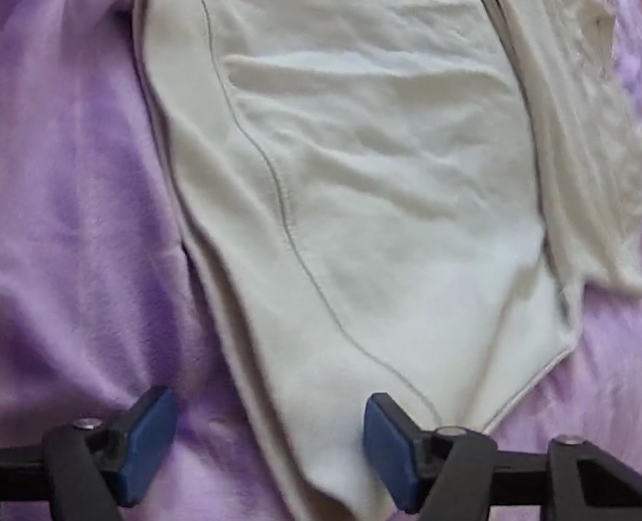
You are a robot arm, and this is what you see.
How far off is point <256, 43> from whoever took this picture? It's 10 inches away.
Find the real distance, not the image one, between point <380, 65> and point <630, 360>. I'd say 15 inches.
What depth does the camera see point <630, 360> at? Depth: 18 inches.
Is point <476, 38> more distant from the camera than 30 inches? no
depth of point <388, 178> 11 inches from the camera.
